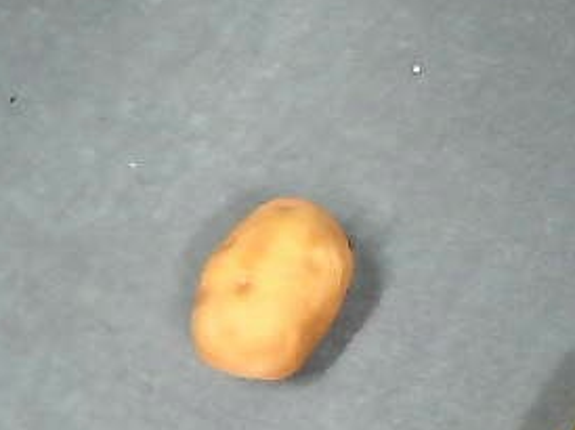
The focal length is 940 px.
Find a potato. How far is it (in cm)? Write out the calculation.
Position in the image: (273, 284)
Edge pixels: (219, 368), (323, 211)
Size in the image = sqrt((323 - 219)**2 + (368 - 211)**2) = 188 px
Real size ~ 8.6 cm
Distance from the camera = focal length * real size / size in the image = 940 * 8.6 / 188 = 43.0 cm
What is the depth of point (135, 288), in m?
0.479
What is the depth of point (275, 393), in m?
0.444
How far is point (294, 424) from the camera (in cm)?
43.6
